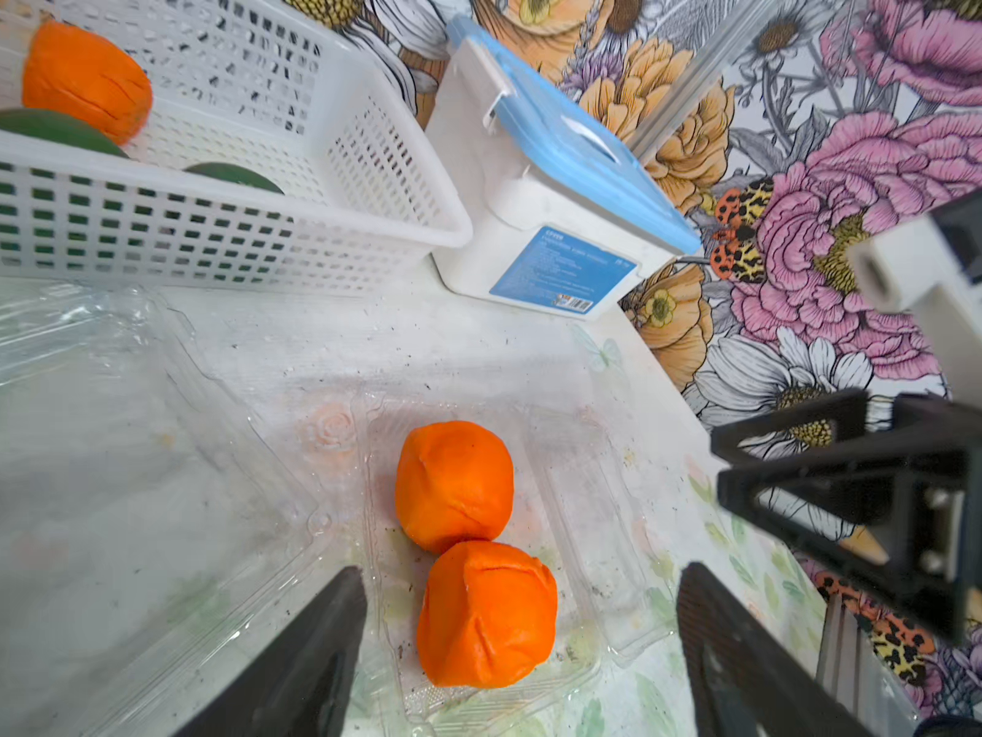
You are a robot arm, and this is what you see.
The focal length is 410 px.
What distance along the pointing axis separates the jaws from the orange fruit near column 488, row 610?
7.0cm

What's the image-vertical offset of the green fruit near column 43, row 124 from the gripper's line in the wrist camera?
up: 9.2cm

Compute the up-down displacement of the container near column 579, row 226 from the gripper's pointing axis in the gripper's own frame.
up: 0.9cm

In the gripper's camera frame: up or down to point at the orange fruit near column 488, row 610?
down

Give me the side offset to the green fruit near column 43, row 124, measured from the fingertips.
left: 23.1cm

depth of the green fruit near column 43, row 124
19.6cm

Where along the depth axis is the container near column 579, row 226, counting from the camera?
41.9cm

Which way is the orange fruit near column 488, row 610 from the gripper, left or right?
left

